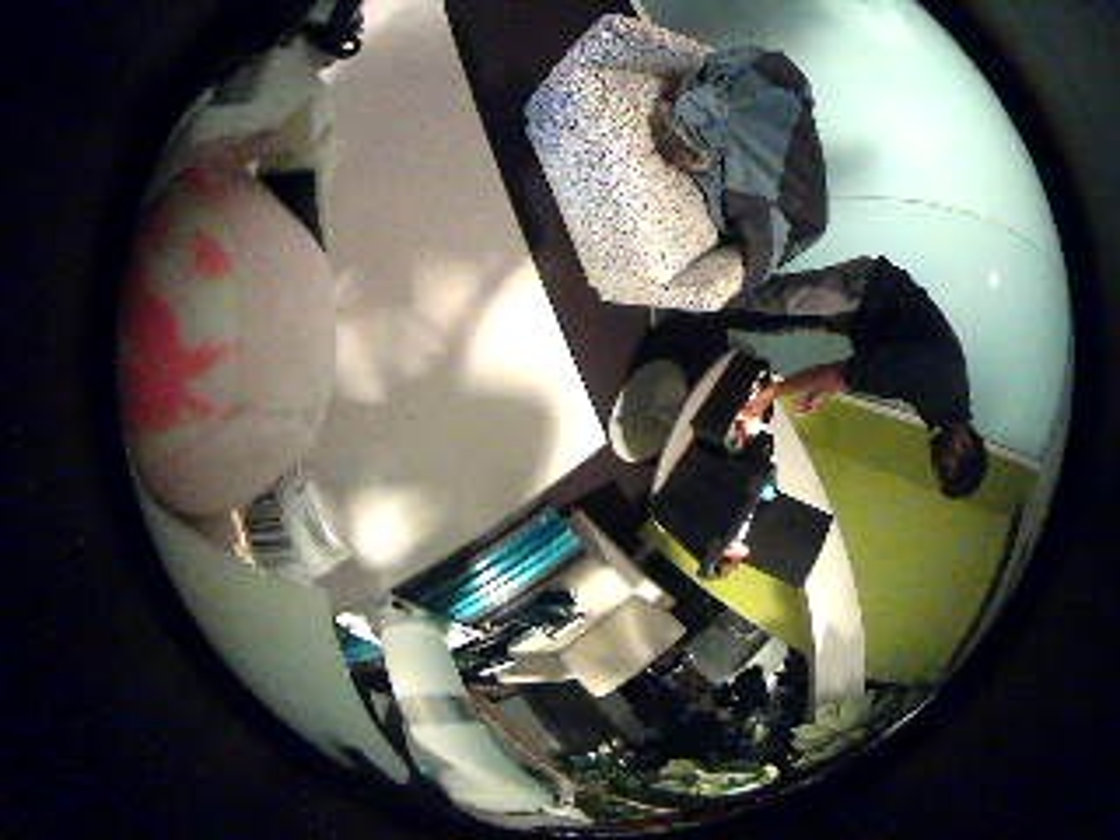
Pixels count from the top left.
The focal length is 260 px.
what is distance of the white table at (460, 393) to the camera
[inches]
6.7 inches

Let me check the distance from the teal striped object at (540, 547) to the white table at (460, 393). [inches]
10.6 inches

